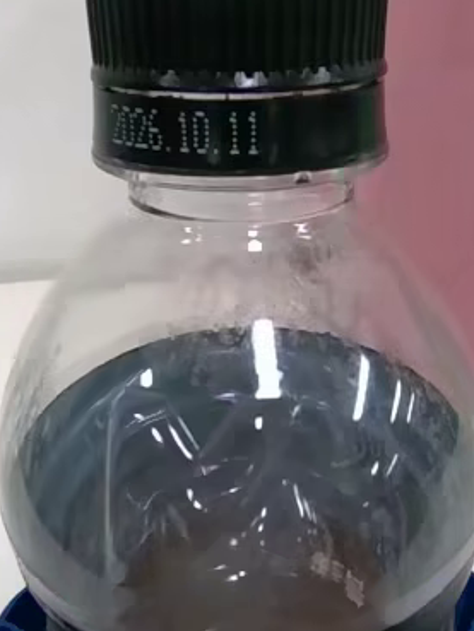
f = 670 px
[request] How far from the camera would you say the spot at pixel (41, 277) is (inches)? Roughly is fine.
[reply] 15 in.
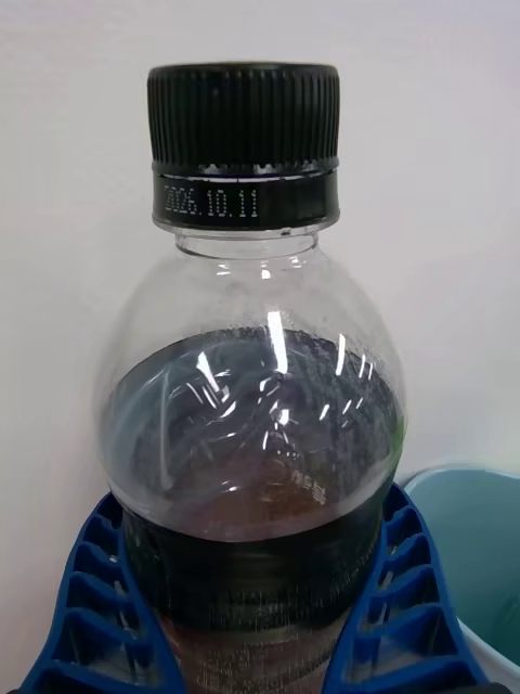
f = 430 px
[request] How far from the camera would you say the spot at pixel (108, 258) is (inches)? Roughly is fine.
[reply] 7 in.
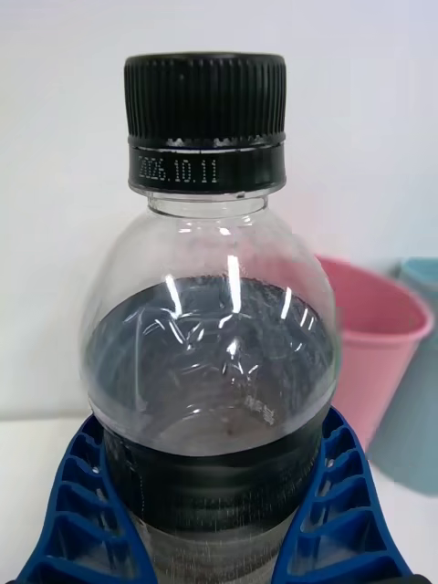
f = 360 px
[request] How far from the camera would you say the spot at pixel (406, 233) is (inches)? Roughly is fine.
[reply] 16 in.
